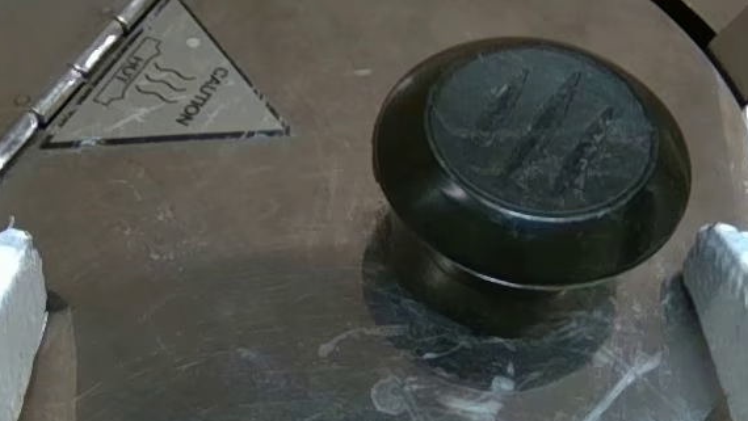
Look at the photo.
- Estimate the camera's range to the lid. Round it.
- Around 12 cm.
- How much is the width of the black knob? Round it.
- The black knob: about 4 cm.
- From the camera, how far is the black knob? Round it.
- Roughly 11 cm.
